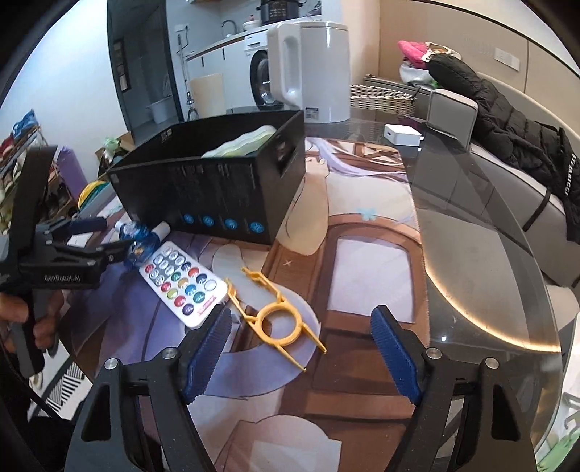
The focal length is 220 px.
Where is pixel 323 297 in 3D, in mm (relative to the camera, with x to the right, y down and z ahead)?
(14, 29, 138)

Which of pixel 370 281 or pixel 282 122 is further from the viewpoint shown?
pixel 282 122

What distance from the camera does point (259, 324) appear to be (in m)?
0.124

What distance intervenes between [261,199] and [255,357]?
0.095 m

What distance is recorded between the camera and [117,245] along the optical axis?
14.0cm

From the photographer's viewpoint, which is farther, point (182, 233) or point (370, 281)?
point (182, 233)

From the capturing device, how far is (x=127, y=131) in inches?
43.70

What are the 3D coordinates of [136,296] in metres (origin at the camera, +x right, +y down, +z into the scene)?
(-0.130, 0.036, 0.139)

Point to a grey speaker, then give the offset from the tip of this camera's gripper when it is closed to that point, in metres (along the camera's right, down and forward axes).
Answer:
(451, 118), offset (0.535, -0.511, 0.419)

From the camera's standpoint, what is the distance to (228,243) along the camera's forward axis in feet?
0.564

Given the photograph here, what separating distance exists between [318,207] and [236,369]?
0.484ft

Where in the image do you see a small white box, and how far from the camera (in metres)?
[402, 134], 0.297 metres

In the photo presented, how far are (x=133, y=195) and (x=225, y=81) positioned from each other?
6.521 ft

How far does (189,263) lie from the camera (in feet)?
0.496

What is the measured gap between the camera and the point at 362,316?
0.128 m

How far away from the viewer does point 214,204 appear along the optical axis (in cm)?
14.8

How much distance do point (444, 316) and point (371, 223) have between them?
0.317 feet

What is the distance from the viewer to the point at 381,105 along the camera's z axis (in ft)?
2.404

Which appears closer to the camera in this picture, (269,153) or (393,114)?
(269,153)
